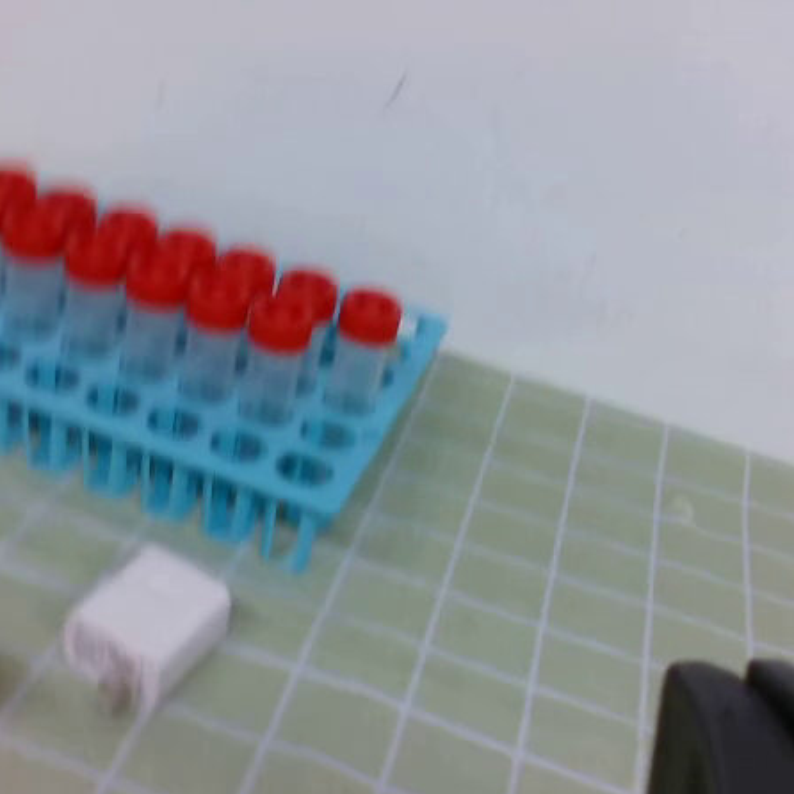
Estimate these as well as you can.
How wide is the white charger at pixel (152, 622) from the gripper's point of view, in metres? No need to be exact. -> 0.06 metres
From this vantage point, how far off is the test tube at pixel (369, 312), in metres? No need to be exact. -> 0.49 metres
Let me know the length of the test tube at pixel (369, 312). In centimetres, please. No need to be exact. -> 6 centimetres
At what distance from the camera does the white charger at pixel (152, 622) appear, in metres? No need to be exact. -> 0.42 metres
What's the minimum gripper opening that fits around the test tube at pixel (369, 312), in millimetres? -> 26 millimetres
